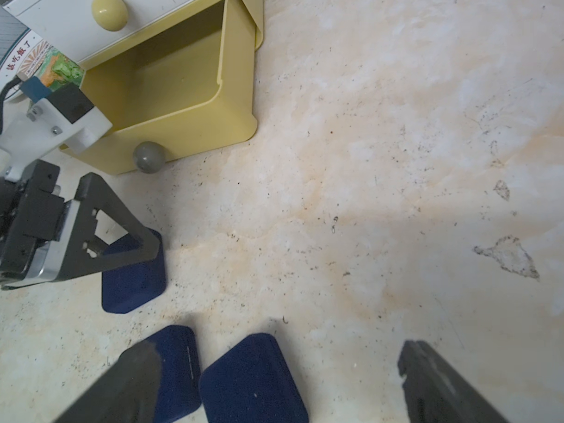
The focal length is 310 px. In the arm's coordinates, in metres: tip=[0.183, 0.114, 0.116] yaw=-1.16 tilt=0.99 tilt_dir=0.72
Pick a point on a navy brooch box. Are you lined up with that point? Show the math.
Navy brooch box: pixel (134, 283)
Where the gripper would land, going straight down: (361, 341)
Offset right in the image ≈ -0.169 m
Offset up in the image ≈ 0.036 m
Image right, in the arm's axes = (cos(yaw), sin(yaw)) = (cos(-1.16), sin(-1.16)) = (0.399, -0.917)
Image up, in the arm's axes = (-sin(yaw), cos(yaw)) = (0.917, 0.399)
Move = offset right × image right + offset up × image up = -0.169 × (0.399, -0.917) + 0.036 × (0.917, 0.399) = (-0.034, 0.169) m
New position = tip + move = (0.183, 0.114) + (-0.034, 0.169) = (0.149, 0.283) m
Length of the move = √((-0.034)² + 0.169²) = 0.172 m
Lined up (within 0.02 m)? 0.172 ≥ 0.02, so no
